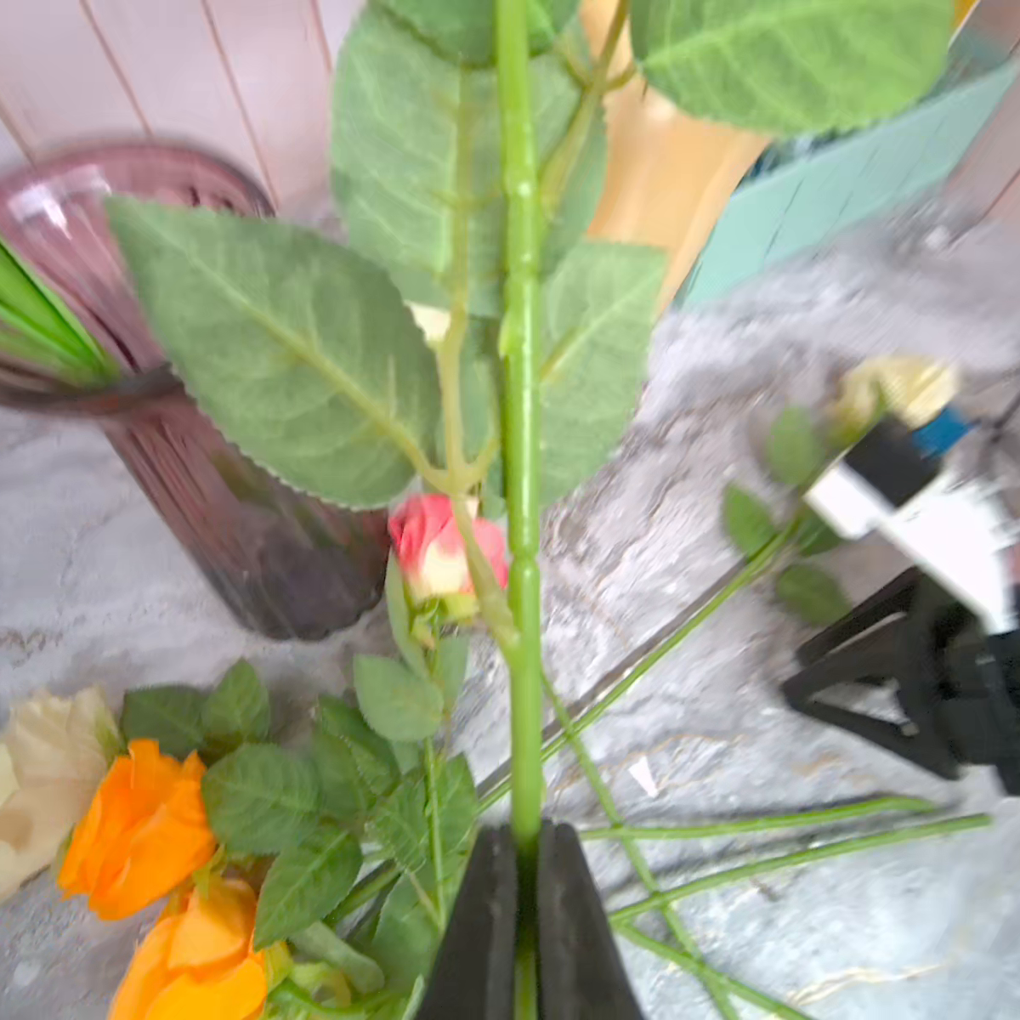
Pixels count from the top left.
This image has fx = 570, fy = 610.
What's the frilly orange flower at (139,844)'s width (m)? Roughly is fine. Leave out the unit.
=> 0.05
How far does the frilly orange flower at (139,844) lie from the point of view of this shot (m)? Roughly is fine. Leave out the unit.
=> 0.23
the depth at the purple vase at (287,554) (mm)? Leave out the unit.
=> 263
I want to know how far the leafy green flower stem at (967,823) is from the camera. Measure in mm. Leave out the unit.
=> 294
